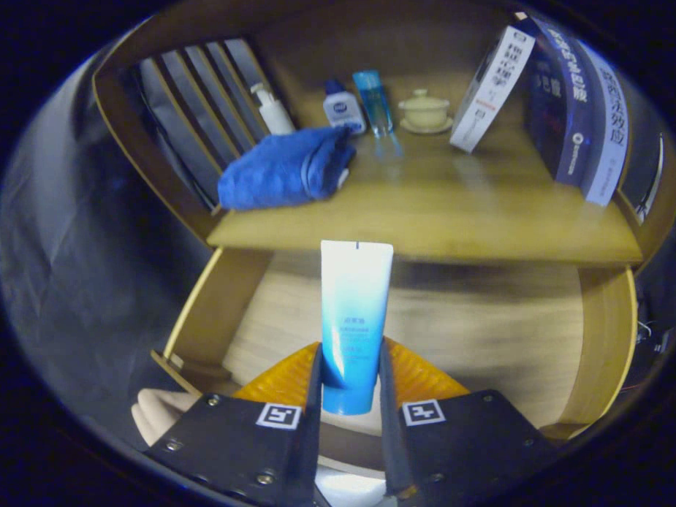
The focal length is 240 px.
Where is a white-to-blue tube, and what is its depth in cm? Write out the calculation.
Pixel: (354, 261)
Endpoints: (322, 327), (383, 327)
Span in the image = 383 - 322 = 61 px
True span ≈ 3.1 cm
Depth = focal length · true span / span in the image = 240 · 3.1 / 61 = 12.2 cm
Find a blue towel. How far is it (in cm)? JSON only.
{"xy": [286, 173], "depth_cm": 23.3}
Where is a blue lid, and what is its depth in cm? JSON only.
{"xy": [332, 85], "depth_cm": 29.0}
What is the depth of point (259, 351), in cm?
29.0
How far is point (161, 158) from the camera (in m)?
0.197
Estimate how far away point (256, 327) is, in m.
0.314
